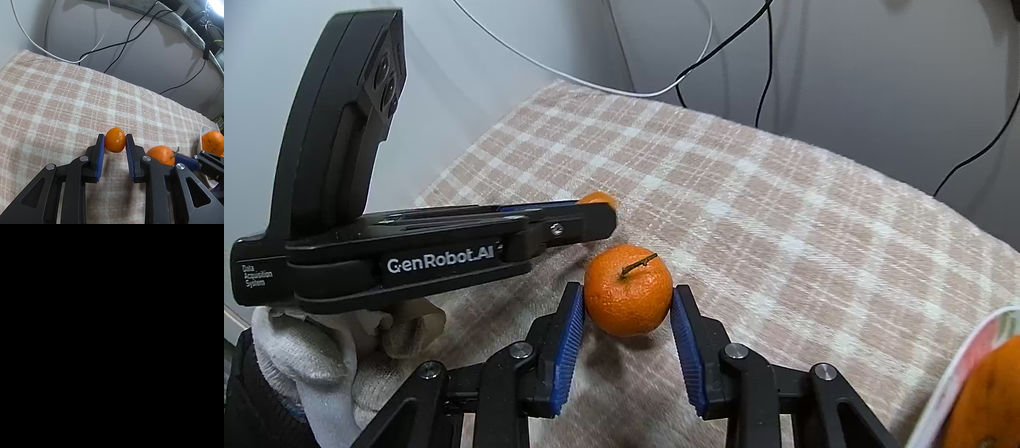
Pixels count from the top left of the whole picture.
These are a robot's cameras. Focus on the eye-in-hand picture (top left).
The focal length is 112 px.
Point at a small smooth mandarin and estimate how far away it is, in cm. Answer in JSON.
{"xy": [115, 142], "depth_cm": 11.6}
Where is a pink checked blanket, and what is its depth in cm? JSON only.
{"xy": [54, 104], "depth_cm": 13.1}
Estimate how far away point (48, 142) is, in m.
0.10
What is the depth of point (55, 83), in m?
0.15
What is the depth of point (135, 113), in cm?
18.3
